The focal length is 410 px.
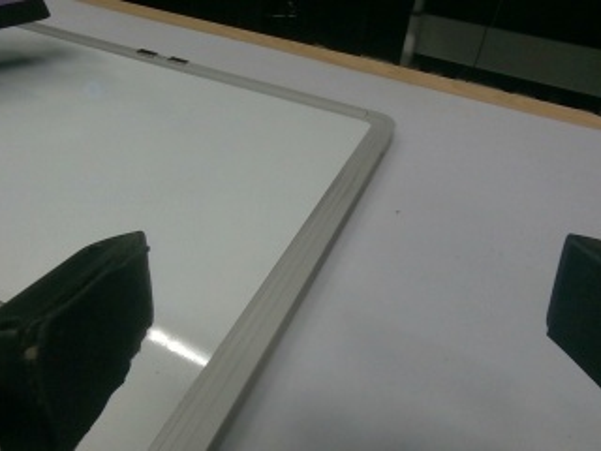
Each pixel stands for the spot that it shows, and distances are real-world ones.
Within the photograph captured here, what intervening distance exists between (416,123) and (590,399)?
226 mm

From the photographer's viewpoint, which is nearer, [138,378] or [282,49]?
[138,378]

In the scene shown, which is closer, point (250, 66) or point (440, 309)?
point (440, 309)

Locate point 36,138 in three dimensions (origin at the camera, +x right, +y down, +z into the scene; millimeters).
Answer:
(-167, -55, 259)

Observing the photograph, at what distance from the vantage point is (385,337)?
17.7 cm

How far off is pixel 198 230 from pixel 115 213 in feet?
0.149

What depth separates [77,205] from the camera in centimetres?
21.6

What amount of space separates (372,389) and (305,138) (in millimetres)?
177

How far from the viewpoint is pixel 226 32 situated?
49.5 cm

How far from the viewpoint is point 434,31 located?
1.515 m

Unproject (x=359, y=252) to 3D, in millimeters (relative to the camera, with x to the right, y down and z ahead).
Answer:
(31, 14, 214)

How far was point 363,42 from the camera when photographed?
171.6 cm

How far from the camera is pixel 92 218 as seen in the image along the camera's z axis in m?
0.210

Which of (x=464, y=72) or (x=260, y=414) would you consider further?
(x=464, y=72)

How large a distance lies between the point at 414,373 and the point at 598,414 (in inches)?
2.87

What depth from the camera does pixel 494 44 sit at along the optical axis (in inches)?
57.00

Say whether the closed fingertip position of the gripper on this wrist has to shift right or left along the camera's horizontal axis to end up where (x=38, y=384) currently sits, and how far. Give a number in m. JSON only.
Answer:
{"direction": "left", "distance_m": 0.046}

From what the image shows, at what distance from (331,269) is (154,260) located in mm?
85

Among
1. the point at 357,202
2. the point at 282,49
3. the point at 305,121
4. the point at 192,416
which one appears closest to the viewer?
the point at 192,416

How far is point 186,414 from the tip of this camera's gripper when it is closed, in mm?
79

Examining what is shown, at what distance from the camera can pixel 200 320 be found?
0.172 metres

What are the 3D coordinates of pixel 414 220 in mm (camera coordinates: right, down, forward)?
(66, -3, 237)

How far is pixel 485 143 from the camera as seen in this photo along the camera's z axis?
31.1cm

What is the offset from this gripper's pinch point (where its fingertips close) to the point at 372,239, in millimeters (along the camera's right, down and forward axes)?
(29, -1, 110)

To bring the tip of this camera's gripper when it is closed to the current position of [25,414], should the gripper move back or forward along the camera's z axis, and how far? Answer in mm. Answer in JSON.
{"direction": "back", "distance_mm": 56}

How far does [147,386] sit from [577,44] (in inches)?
66.42

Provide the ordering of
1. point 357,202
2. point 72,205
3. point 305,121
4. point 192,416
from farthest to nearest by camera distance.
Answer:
point 305,121, point 357,202, point 72,205, point 192,416
